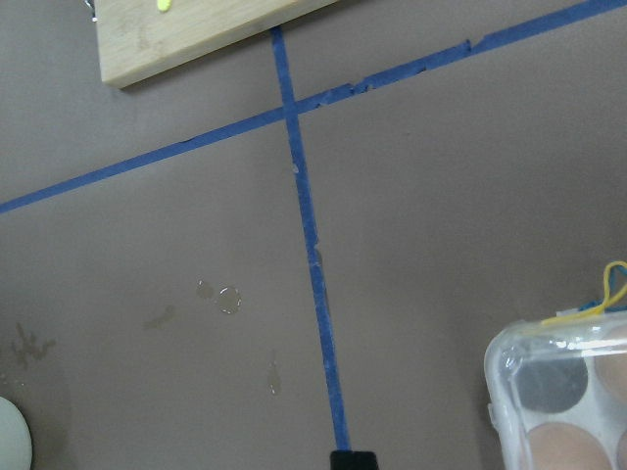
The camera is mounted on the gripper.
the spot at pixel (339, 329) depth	31.3 cm
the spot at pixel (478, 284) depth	27.8 cm
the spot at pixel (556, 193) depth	26.3 cm
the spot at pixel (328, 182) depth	32.0 cm
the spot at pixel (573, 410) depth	23.6 cm
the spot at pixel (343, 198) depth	31.5 cm
